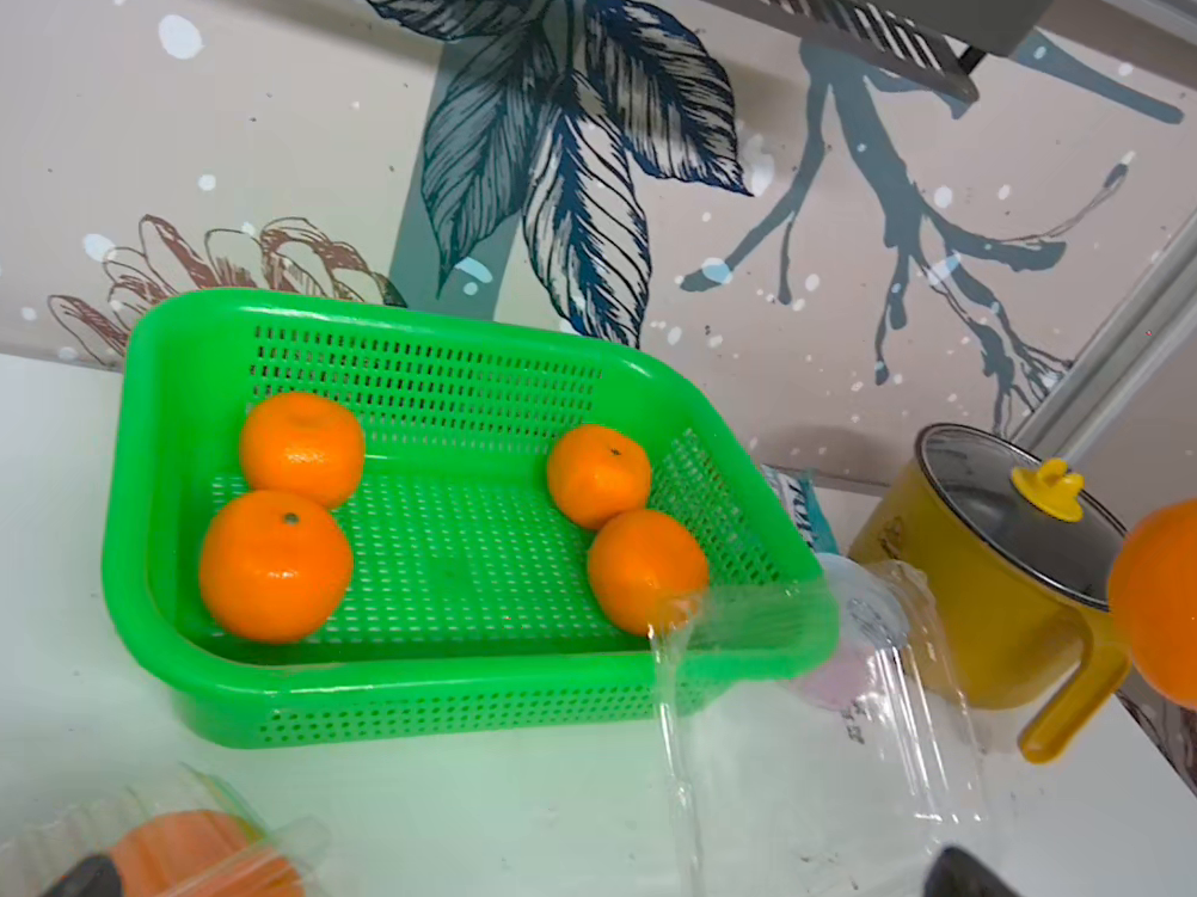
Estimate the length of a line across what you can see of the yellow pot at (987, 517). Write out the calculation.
True span: about 13.2 cm
Edge pixels: (946, 638), (1084, 495)
Span in the image = sqrt((1084 - 946)^2 + (638 - 495)^2) = 199 px
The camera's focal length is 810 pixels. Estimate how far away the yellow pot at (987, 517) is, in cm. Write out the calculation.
Distance = focal length * true span / span in the image = 810 * 13.2 / 199 = 53.7 cm
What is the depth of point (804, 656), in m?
0.417
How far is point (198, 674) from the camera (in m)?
0.296
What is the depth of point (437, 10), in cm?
49.7
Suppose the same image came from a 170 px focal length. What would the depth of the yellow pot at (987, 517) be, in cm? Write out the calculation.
Distance = focal length * true span / span in the image = 170 * 13.2 / 199 = 11.3 cm
